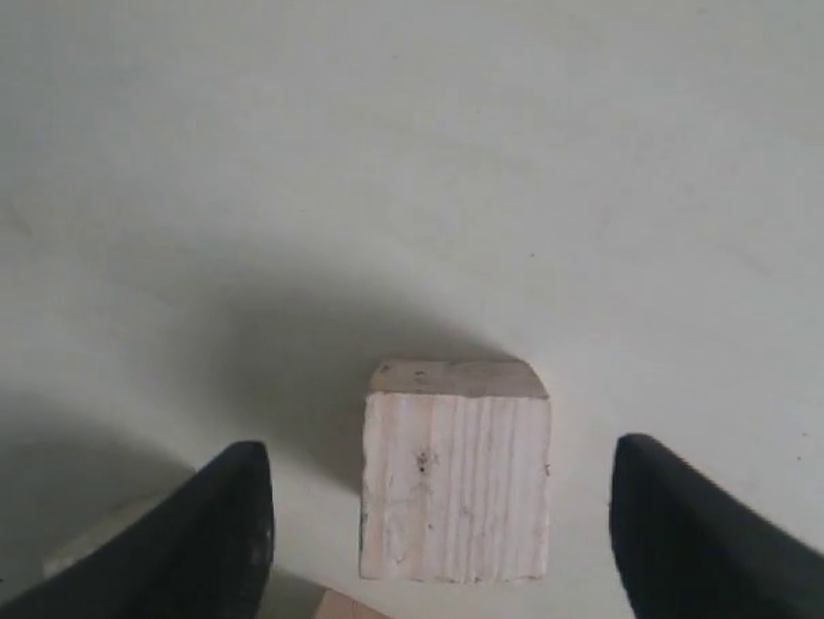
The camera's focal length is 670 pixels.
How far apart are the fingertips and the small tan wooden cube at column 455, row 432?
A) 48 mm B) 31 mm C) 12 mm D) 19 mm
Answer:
A)
